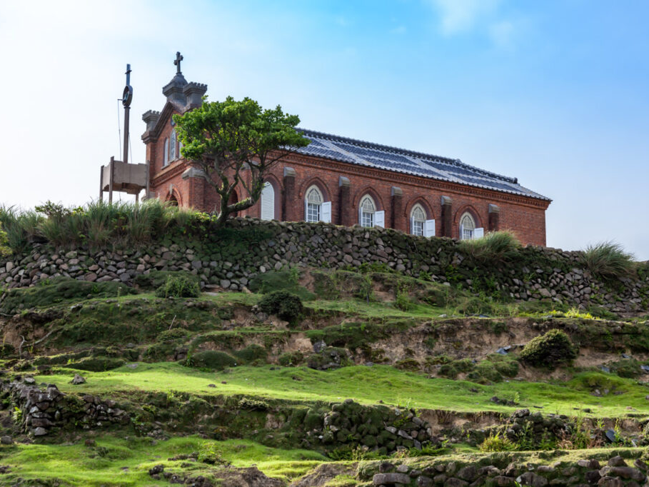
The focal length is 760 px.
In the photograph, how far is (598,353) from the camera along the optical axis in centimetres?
2151

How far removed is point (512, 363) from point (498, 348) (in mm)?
1299

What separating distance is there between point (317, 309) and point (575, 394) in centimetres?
794

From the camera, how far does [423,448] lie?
14.4 meters

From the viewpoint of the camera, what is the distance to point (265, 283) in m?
25.8

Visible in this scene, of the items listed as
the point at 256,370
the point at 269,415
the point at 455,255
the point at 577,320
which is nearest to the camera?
the point at 269,415

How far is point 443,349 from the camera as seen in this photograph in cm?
2132

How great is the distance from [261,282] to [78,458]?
1363 cm

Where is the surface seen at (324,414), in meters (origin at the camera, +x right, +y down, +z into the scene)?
(0.00, 3.35, 14.83)

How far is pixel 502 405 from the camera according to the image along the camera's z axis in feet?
55.5

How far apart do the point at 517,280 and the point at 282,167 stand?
1357 cm

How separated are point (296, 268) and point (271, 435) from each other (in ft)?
41.0

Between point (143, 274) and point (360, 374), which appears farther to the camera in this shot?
point (143, 274)

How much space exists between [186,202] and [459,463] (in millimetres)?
27630

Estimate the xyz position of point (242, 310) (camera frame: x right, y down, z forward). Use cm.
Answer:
(-245, 199, 2262)

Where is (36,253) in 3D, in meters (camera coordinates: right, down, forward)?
(-9.78, 0.33, 25.68)

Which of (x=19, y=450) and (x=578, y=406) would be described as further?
(x=578, y=406)

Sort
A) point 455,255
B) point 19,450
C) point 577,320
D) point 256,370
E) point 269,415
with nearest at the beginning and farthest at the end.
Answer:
point 19,450, point 269,415, point 256,370, point 577,320, point 455,255

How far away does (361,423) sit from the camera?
1468 cm

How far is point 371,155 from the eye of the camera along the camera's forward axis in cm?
4493

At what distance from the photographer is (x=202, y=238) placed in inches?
1074

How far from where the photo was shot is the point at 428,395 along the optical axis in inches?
687

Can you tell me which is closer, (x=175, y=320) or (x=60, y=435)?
(x=60, y=435)
